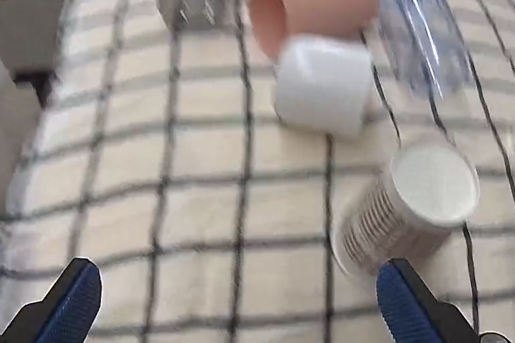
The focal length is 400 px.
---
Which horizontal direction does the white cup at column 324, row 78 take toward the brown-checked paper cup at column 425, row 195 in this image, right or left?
Right.
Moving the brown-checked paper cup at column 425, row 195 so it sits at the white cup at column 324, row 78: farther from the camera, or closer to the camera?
Farther.
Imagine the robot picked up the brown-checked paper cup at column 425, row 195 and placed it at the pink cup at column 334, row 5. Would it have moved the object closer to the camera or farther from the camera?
Farther.
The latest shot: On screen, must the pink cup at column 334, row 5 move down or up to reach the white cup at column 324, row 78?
Down.
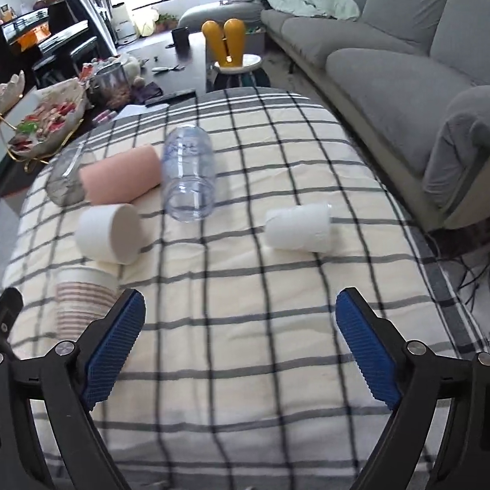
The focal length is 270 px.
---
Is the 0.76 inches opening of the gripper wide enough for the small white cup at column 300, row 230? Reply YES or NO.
NO.
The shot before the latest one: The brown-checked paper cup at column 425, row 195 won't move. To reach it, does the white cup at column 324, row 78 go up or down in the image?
Down.
